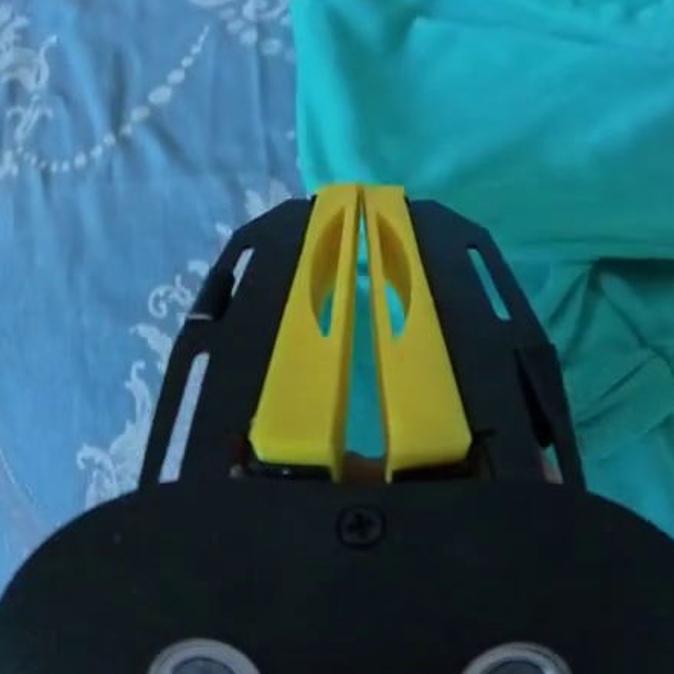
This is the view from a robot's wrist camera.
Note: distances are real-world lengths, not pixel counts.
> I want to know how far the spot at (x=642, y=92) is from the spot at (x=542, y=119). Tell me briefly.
About 14.2 centimeters, straight-line.
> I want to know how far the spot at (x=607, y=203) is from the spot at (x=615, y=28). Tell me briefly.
About 27.6 centimeters, straight-line.
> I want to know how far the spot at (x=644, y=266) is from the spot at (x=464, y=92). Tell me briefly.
About 24.0 centimeters, straight-line.
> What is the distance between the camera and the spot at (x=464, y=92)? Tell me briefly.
36.1 centimeters or so.
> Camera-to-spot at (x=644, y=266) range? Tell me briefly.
The spot at (x=644, y=266) sits about 30.5 centimeters away.
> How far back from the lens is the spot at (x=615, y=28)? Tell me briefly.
Depth: 35.6 centimeters.
